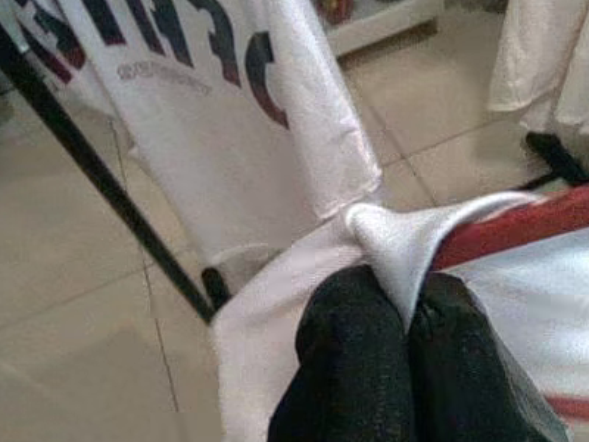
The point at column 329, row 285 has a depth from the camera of 0.082 m.
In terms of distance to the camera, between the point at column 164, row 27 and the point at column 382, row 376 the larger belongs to the point at column 164, row 27.
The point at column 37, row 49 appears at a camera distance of 0.558 m.
